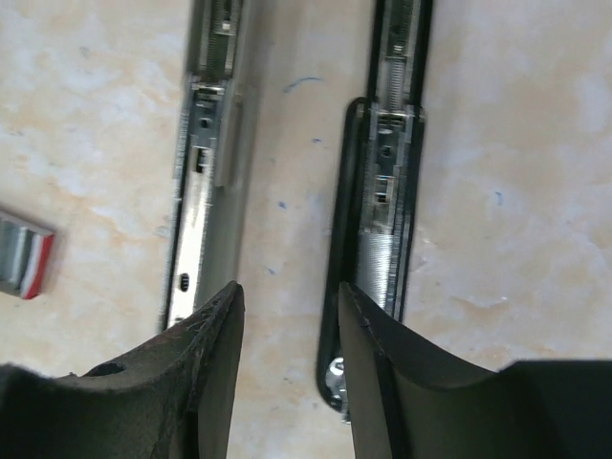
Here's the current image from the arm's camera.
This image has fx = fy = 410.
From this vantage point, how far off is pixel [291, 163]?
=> 7.9in
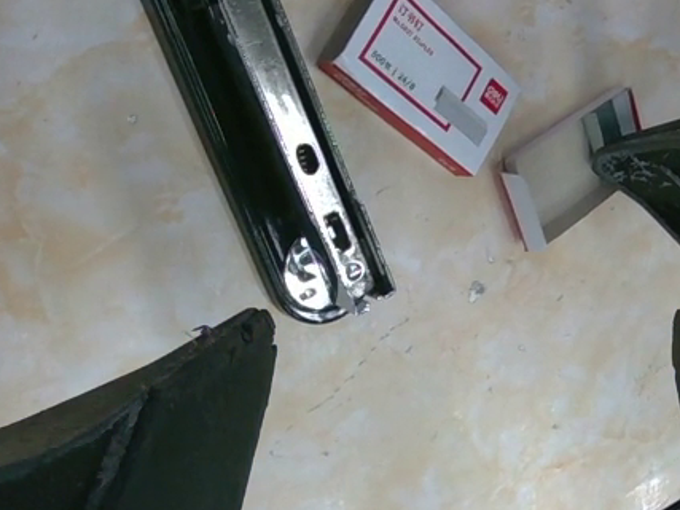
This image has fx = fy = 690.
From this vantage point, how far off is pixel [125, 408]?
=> 3.9in
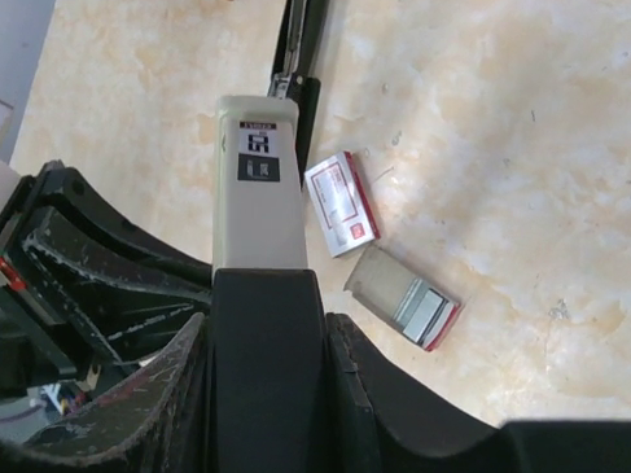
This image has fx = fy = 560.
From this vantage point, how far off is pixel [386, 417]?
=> 3.1in
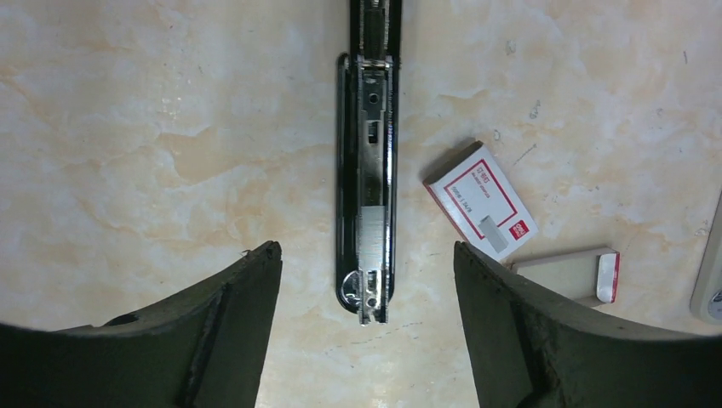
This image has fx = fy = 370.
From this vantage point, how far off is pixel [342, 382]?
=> 10.0in
